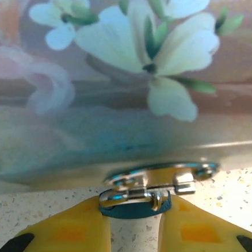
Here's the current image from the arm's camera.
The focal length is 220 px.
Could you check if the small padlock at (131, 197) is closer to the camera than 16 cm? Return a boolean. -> True
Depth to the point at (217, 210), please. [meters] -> 0.120 m from the camera.
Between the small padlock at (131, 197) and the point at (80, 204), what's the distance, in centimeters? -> Roughly 2.5 cm.
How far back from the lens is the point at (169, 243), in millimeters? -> Depth: 59 mm.
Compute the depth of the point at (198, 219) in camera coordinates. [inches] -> It's 2.8 in away.
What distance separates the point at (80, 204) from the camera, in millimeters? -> That's 83 mm.
